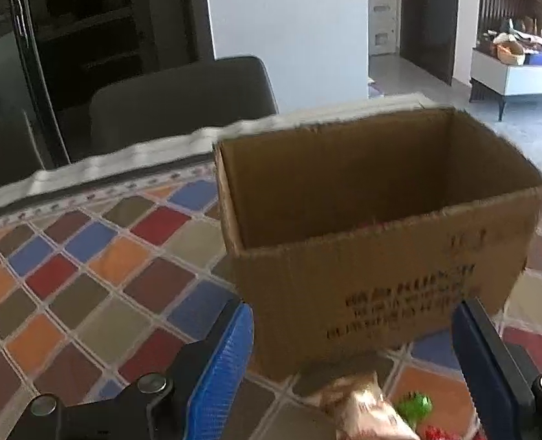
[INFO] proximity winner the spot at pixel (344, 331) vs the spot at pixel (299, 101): the spot at pixel (344, 331)
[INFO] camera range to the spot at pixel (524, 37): 191.4 cm
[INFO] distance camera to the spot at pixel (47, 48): 276.3 cm
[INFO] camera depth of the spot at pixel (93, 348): 36.7 cm
